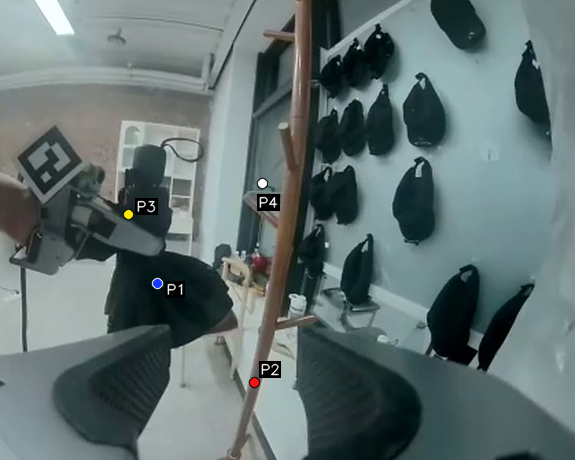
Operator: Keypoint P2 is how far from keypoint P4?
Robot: 1.466 m
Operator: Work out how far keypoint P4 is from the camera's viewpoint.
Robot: 1.689 m
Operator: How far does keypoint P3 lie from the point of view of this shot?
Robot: 0.192 m
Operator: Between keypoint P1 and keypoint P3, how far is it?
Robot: 0.089 m
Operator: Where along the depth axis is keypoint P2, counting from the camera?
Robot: 0.439 m
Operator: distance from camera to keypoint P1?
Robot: 0.202 m
